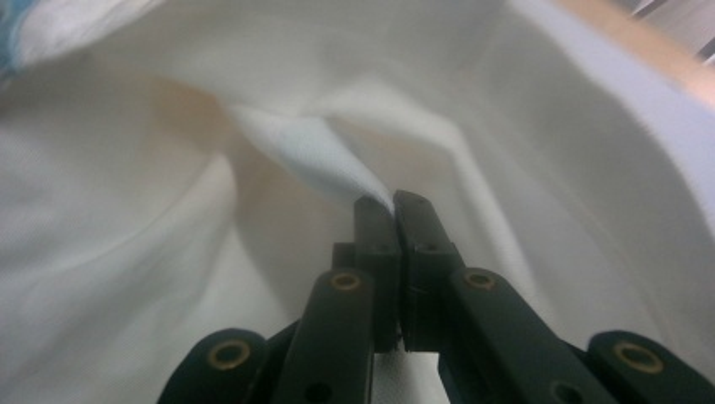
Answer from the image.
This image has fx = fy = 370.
- the spot at (78, 349) depth: 11.1 cm
- the spot at (228, 310) depth: 13.5 cm
- the spot at (343, 174) depth: 12.7 cm
- the spot at (137, 362) depth: 11.8 cm
- the spot at (439, 303) depth: 7.9 cm
